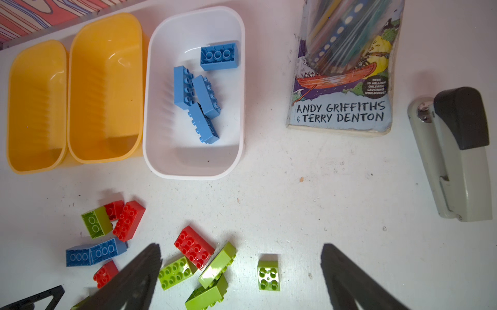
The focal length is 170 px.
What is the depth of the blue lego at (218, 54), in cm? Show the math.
Actual size ≈ 4.0 cm
Edge pixels: (217, 45), (220, 69)
Size in pixels = sqrt((220 - 217)^2 + (69 - 45)^2) = 24 px
Depth = focal length * actual size / size in pixels = 170 * 4.0 / 24 = 28.3 cm
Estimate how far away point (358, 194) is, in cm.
25.7
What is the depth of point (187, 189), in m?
0.325
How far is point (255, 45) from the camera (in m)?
0.313
